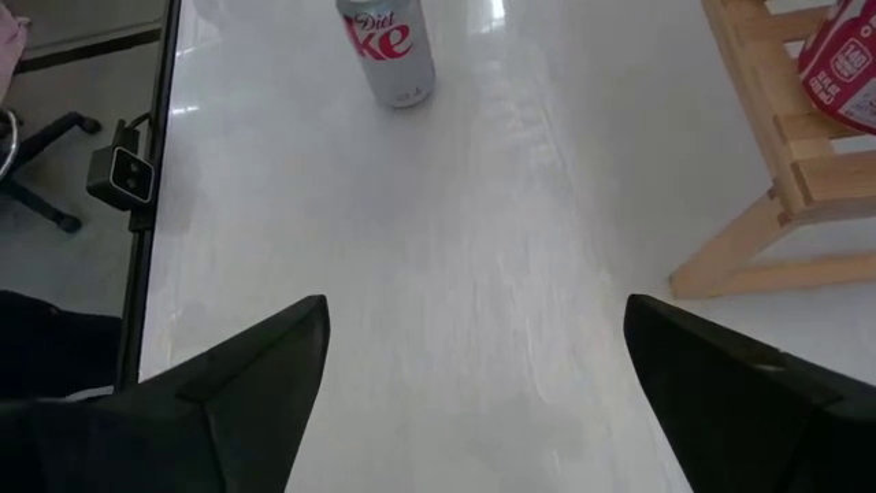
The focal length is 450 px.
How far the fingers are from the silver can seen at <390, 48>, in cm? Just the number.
31.7
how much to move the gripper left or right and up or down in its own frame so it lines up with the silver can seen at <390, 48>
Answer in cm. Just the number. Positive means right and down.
[-4.9, -7.9]
